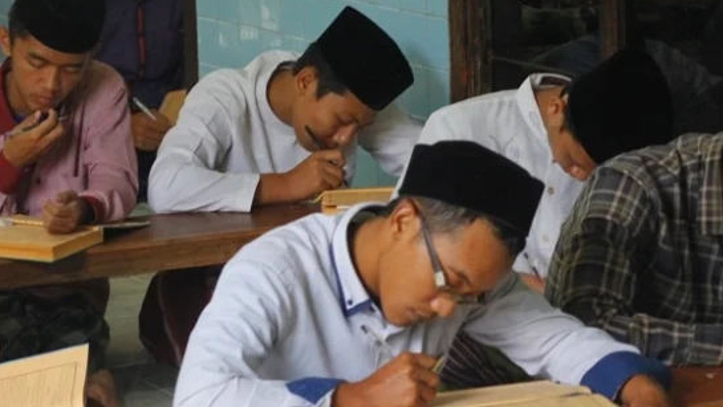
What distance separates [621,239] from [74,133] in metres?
1.93

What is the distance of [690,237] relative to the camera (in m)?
3.35

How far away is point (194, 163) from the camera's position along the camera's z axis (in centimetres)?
458

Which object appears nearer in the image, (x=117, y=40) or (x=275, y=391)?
(x=275, y=391)

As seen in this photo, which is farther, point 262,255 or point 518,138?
point 518,138

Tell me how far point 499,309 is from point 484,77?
7.52ft

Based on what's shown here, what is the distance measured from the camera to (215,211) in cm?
454

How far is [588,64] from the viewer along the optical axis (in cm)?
489

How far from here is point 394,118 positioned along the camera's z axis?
16.2 feet

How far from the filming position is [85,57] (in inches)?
177

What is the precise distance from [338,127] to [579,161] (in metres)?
0.84

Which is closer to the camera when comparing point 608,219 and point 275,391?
point 275,391

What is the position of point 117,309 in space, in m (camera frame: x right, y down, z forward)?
(-0.90, 0.39, 6.15)

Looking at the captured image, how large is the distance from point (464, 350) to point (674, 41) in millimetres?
1690

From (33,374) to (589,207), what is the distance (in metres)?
1.12

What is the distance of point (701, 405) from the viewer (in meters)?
2.83

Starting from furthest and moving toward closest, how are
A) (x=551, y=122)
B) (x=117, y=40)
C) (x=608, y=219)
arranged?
1. (x=117, y=40)
2. (x=551, y=122)
3. (x=608, y=219)

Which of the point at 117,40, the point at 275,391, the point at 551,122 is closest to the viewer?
the point at 275,391

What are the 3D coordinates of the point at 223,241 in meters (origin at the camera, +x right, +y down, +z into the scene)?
(-0.35, 0.10, 4.23)

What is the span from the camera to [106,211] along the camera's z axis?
4.40 metres

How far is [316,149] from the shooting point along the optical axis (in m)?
4.70

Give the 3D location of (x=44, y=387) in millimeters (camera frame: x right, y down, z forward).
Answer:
(-569, 331, 3003)

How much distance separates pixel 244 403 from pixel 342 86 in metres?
2.06
